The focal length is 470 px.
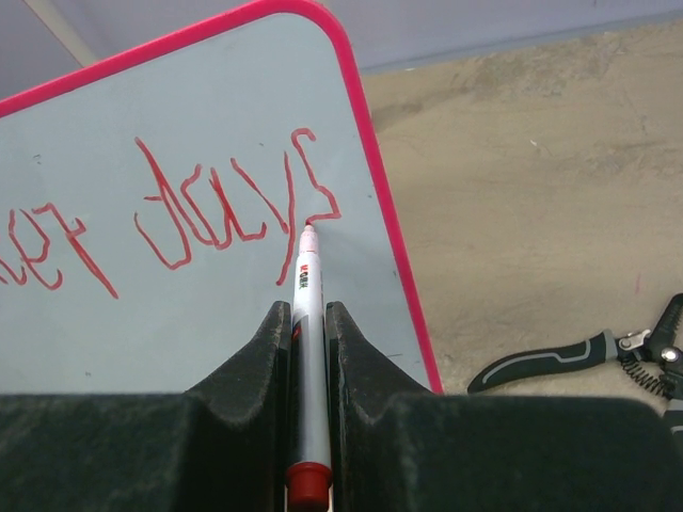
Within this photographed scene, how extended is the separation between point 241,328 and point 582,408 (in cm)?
21.6

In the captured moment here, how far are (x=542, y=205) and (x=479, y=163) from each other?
74 millimetres

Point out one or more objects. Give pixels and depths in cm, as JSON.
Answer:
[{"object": "whiteboard", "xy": [174, 309], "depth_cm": 23.8}, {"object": "marker", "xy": [310, 283], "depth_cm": 16.1}]

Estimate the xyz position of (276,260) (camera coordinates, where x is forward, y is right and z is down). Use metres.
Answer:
(0.218, -0.031, 0.002)

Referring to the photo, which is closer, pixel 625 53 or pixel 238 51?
pixel 238 51

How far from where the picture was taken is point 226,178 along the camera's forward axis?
0.198 m

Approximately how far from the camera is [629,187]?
0.386 meters

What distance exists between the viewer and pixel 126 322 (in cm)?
24.6

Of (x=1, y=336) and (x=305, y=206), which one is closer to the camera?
(x=305, y=206)

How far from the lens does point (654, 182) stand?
1.251 feet

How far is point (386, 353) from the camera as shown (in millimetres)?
241

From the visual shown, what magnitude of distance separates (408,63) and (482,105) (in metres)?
0.129

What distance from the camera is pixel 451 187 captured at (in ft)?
1.436

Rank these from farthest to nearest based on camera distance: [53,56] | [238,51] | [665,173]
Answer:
[53,56] → [665,173] → [238,51]

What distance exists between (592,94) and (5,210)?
481mm

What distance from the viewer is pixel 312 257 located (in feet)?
0.580

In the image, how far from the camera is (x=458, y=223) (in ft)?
1.360

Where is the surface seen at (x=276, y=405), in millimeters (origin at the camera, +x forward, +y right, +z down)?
(85, -12, 28)
